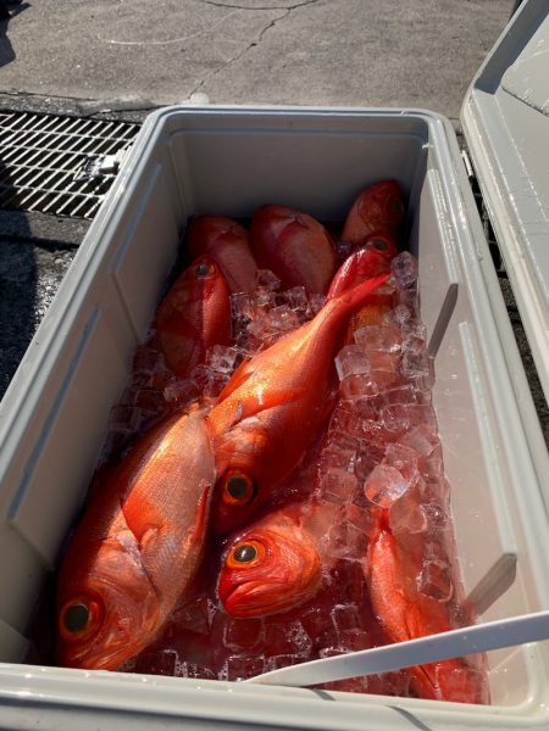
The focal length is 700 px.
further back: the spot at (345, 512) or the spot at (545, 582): The spot at (345, 512)
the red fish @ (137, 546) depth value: 61.2 centimeters
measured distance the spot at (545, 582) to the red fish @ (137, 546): 33.5 centimeters
